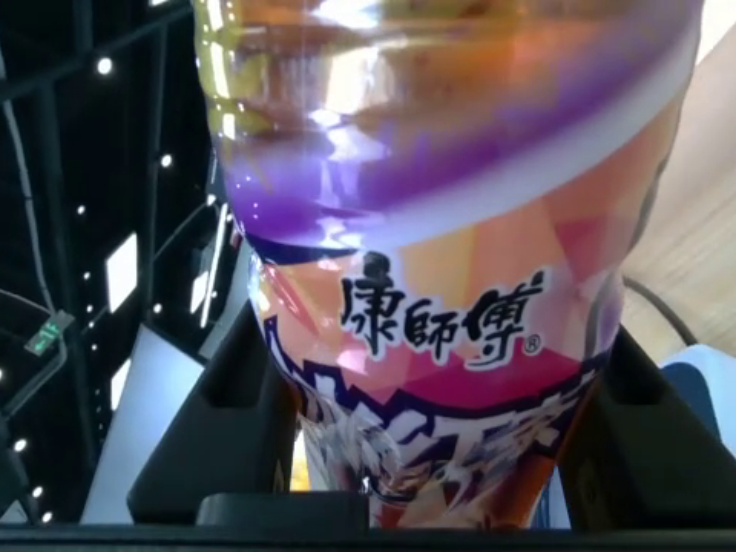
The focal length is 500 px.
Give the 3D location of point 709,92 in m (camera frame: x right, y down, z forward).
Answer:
(0.213, -0.115, 0.307)

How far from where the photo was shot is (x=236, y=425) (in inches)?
3.00

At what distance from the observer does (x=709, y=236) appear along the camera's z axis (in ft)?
0.871

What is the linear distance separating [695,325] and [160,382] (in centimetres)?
58.9

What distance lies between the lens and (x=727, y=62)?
300mm

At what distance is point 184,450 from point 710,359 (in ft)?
0.477

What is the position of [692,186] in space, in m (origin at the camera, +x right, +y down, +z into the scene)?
(0.192, -0.053, 0.293)

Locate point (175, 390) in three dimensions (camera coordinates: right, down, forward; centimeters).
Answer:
(-24.2, 14.4, 63.8)

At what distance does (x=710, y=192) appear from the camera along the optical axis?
27.6cm

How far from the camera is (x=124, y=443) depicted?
2.276ft

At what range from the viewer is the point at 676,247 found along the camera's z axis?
0.941ft

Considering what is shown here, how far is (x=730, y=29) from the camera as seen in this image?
1.005 ft

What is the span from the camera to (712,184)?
27.7cm

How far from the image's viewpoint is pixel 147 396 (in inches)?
25.72
